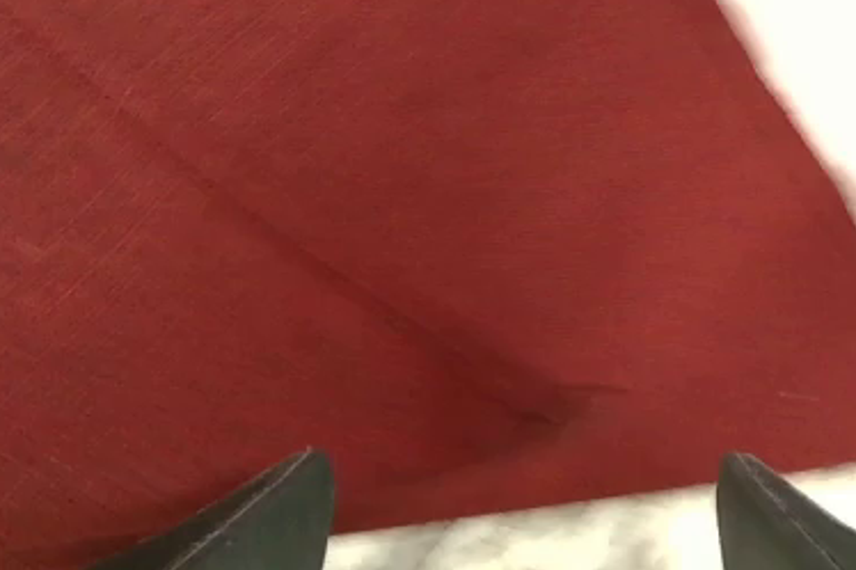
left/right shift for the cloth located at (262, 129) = Left 5.6 cm.
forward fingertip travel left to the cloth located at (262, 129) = 7.6 cm.
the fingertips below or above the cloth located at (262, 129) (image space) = Below.
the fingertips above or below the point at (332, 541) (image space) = Above.
